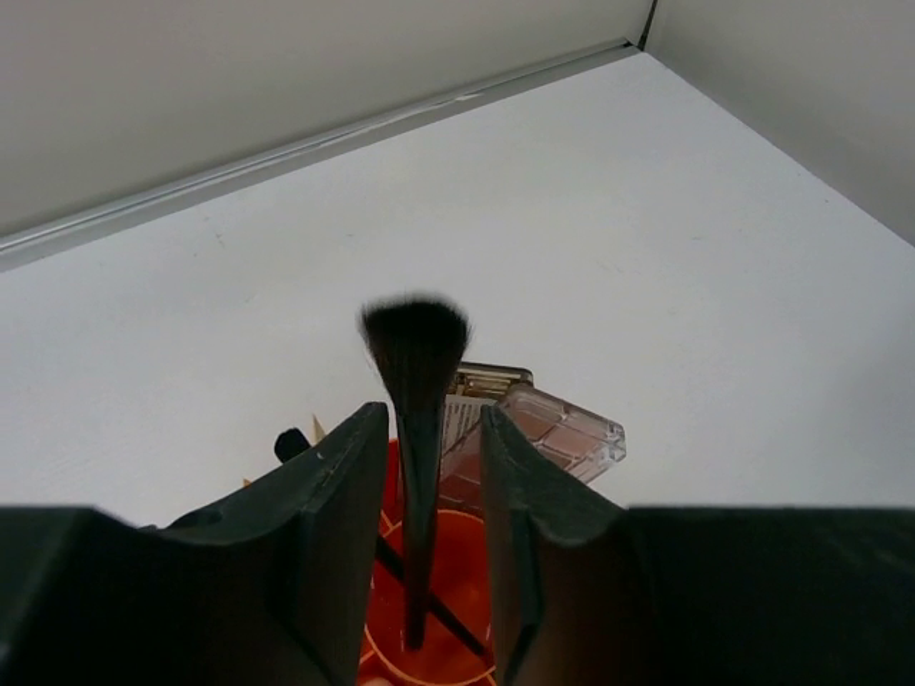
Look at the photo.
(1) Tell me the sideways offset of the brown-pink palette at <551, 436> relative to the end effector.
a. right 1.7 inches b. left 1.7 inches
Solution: a. right 1.7 inches
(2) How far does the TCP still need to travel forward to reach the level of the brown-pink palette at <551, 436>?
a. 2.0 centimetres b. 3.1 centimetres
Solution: b. 3.1 centimetres
